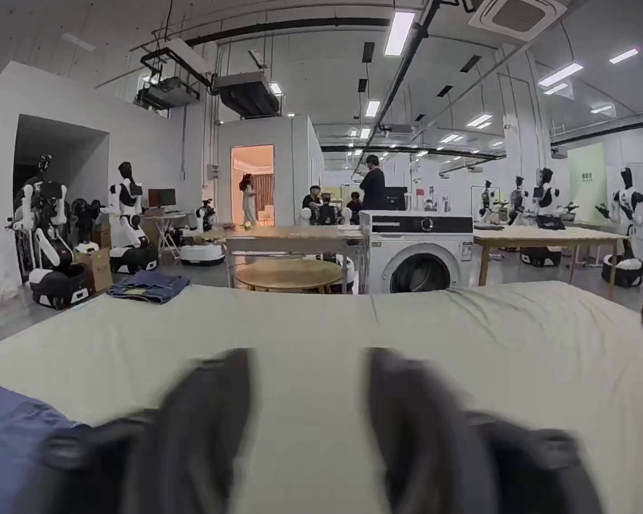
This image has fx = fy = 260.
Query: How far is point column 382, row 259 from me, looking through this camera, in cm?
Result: 131.7 cm
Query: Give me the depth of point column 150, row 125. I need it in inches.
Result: 170.4 in
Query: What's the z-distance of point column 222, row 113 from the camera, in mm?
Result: 5829 mm
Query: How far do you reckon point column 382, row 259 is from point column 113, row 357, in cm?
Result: 119.3 cm
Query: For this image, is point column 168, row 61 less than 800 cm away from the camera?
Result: yes
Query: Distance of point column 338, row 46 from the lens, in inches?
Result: 210.7 in
